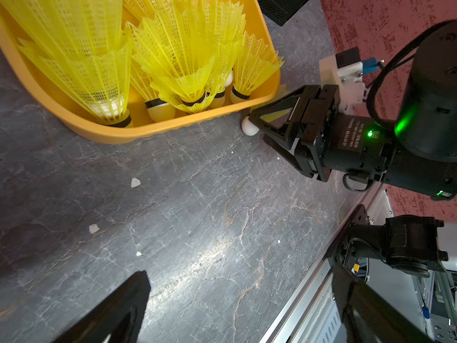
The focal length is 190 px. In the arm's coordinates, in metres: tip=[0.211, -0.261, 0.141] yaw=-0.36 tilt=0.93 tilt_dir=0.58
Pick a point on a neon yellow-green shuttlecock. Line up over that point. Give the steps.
Neon yellow-green shuttlecock: at (73, 29)
Spot straight below the gripper: (161, 248)
Offset right in the picture ≈ -0.085 m
Offset up in the picture ≈ 0.125 m
Picture right, in the arm's axes = (cos(yaw), sin(yaw)) = (cos(-0.36), sin(-0.36)) = (0.936, -0.352)
Picture up, in the arm's axes = (-sin(yaw), cos(yaw)) = (0.352, 0.936)
Move = offset right × picture right + offset up × picture up = -0.085 × (0.936, -0.352) + 0.125 × (0.352, 0.936) = (-0.036, 0.147) m
New position = tip + move = (0.211, -0.261) + (-0.036, 0.147) = (0.175, -0.114) m
Length of the move = √((-0.036)² + 0.147²) = 0.151 m
Lined up before moving (within 0.02 m)? 0.151 ≥ 0.02, so no
